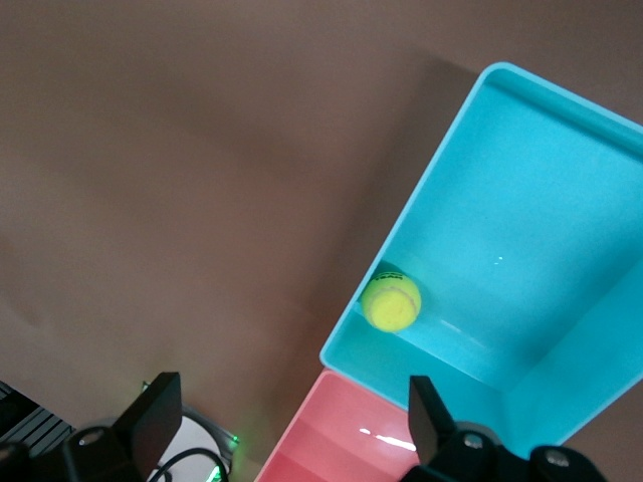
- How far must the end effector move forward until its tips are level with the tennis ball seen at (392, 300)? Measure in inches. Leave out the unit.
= 9.7
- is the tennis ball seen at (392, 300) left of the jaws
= no
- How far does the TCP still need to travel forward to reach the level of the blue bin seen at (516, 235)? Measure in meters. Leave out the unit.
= 0.245
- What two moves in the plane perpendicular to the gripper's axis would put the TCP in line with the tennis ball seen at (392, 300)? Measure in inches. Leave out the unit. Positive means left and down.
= [-3.4, 1.2]
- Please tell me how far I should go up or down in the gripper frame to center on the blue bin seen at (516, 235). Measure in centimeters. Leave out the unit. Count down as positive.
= -3.9
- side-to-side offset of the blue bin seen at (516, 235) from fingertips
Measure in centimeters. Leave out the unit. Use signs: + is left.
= -21.5
